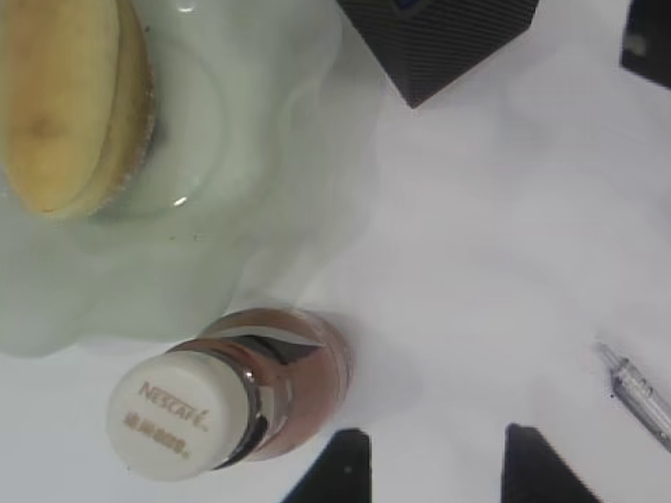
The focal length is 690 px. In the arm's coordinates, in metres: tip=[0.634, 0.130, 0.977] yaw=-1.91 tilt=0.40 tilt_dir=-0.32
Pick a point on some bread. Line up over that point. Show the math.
Bread: at (69, 71)
Going straight down, the gripper lands at: (430, 376)
Gap right in the image ≈ -0.144 m
Gap up in the image ≈ 0.123 m
Image right, in the arm's axes = (cos(yaw), sin(yaw)) = (cos(-1.91), sin(-1.91)) = (-0.333, -0.943)
Image up, in the arm's axes = (-sin(yaw), cos(yaw)) = (0.943, -0.333)
Move = gap right · image right + gap up · image up = -0.144 · (-0.333, -0.943) + 0.123 · (0.943, -0.333) = (0.164, 0.095) m
Target = tip + move = (0.634, 0.130) + (0.164, 0.095) = (0.798, 0.225) m
Distance to move = √(0.164² + 0.095²) = 0.190 m
Lined up to begin with (within 0.02 m)? 0.190 ≥ 0.02, so no
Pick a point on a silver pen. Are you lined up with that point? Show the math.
Silver pen: at (632, 389)
Going straight down, the gripper lands at: (430, 376)
Gap right in the image ≈ 0.096 m
Gap up in the image ≈ -0.004 m
Image right, in the arm's axes = (cos(yaw), sin(yaw)) = (cos(-1.91), sin(-1.91)) = (-0.333, -0.943)
Image up, in the arm's axes = (-sin(yaw), cos(yaw)) = (0.943, -0.333)
Move = gap right · image right + gap up · image up = 0.096 · (-0.333, -0.943) + (-0.004) · (0.943, -0.333) = (-0.036, -0.089) m
Target = tip + move = (0.634, 0.130) + (-0.036, -0.089) = (0.598, 0.041) m
Distance to move = √((-0.036)² + (-0.089)²) = 0.096 m
Lined up (within 0.02 m)? 0.096 ≥ 0.02, so no
